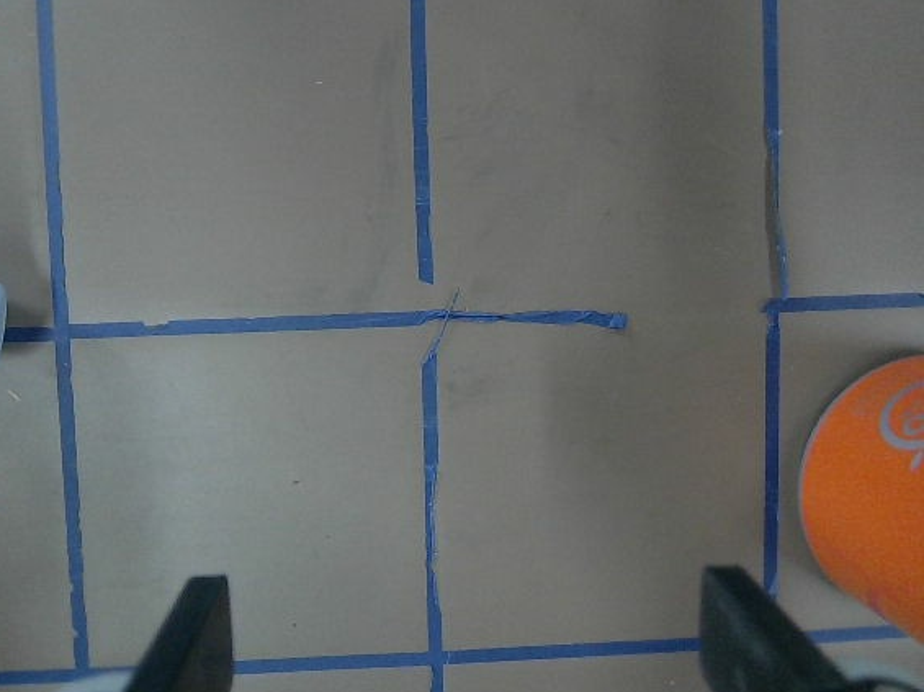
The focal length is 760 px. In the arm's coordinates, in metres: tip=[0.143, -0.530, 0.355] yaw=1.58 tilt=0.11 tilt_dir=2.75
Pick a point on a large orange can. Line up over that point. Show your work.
Large orange can: at (864, 457)
Going straight down, the gripper lands at: (405, 396)
Offset right in the picture ~ 0.278 m
Offset up in the picture ~ -0.037 m
Picture right, in the arm's axes = (cos(yaw), sin(yaw)) = (cos(1.58), sin(1.58)) = (-0.009, 1.000)
Picture up, in the arm's axes = (-sin(yaw), cos(yaw)) = (-1.000, -0.009)
Move = offset right * picture right + offset up * picture up = 0.278 * (-0.009, 1.000) + (-0.037) * (-1.000, -0.009) = (0.034, 0.278) m
New position = tip + move = (0.143, -0.530) + (0.034, 0.278) = (0.177, -0.252) m
Distance to move = sqrt(0.034**2 + 0.278**2) = 0.280 m
Lined up before moving (within 0.02 m)? 0.280 >= 0.02, so no
